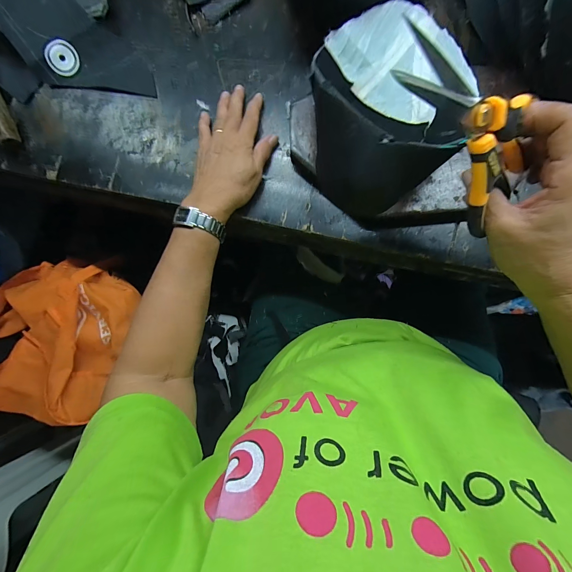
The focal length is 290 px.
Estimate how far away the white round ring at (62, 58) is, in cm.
39.6
